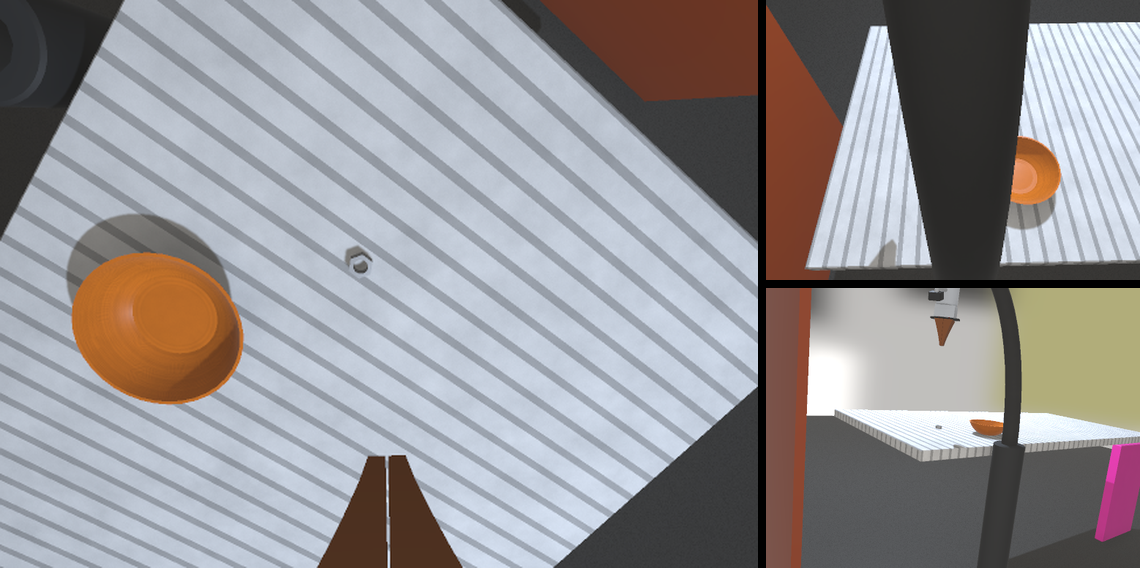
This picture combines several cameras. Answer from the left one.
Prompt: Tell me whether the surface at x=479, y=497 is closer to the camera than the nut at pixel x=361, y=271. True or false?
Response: false

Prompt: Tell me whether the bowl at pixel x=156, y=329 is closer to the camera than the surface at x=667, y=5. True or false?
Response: true

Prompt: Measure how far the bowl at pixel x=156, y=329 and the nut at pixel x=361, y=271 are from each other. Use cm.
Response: My estimate is 19.3 cm.

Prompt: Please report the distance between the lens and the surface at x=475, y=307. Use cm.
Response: Estimated at 43.7 cm.

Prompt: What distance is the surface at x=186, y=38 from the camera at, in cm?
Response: Roughly 36.0 cm from the viewpoint.

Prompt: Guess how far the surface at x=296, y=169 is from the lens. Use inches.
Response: It's about 15.5 in away.

